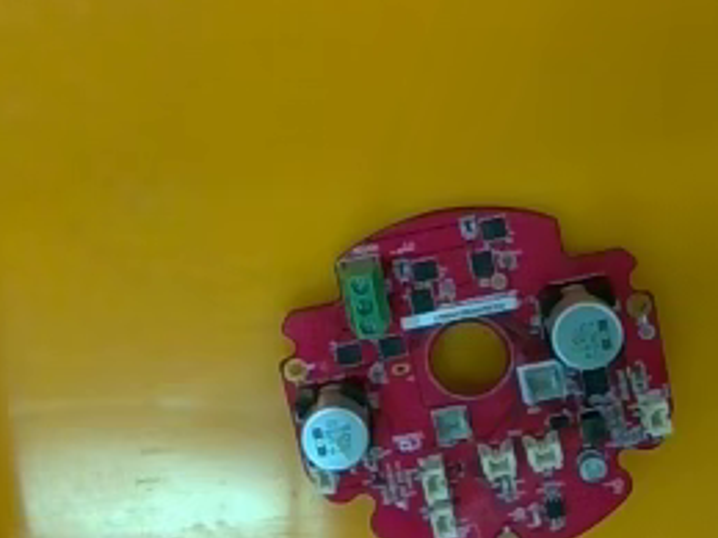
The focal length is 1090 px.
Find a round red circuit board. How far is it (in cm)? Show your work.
Location: (476, 379)
Opposite edges: (297, 429), (659, 339)
Apparent span = √((659 - 297)² + (429 - 339)²) = 373 px
Physical span ≈ 8.9 cm
Distance from the camera = focal length · physical span / apparent span = 1090 · 8.9 / 373 = 26.0 cm
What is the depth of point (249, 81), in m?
0.25
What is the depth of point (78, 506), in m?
0.29
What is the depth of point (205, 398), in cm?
27.9
